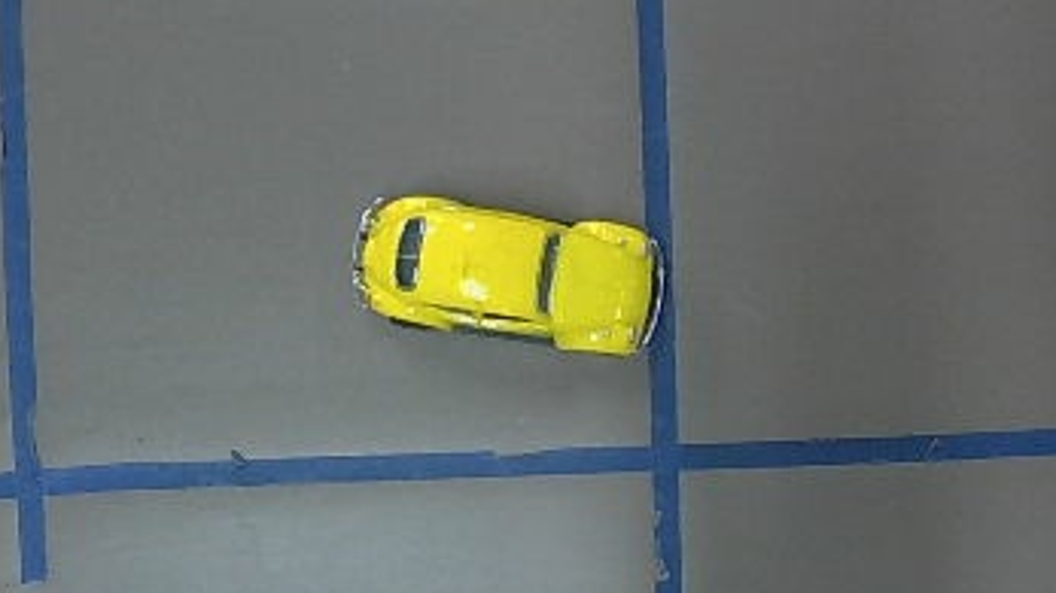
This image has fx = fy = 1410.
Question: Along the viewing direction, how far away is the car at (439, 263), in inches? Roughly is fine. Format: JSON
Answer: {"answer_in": 20}

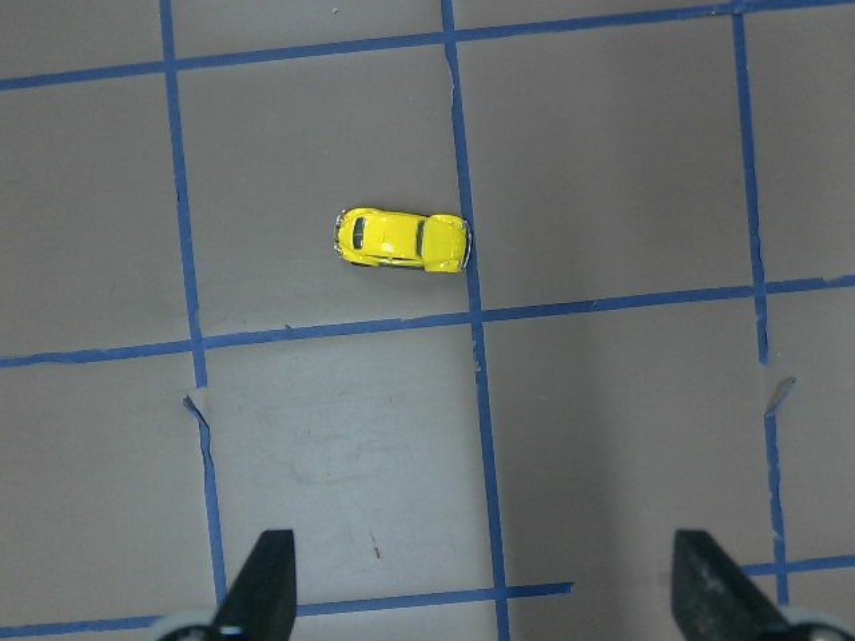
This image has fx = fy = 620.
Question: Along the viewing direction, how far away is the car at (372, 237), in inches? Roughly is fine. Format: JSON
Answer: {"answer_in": 20}

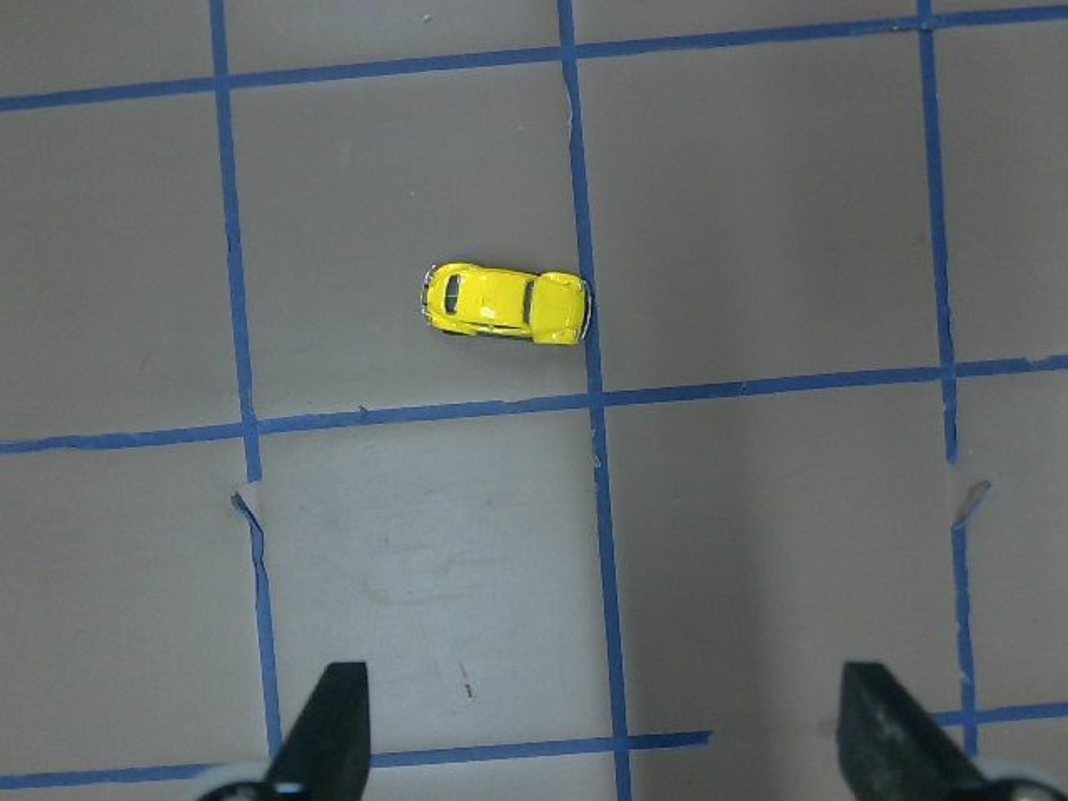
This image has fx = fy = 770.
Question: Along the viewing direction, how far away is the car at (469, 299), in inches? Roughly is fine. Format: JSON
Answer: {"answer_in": 20}

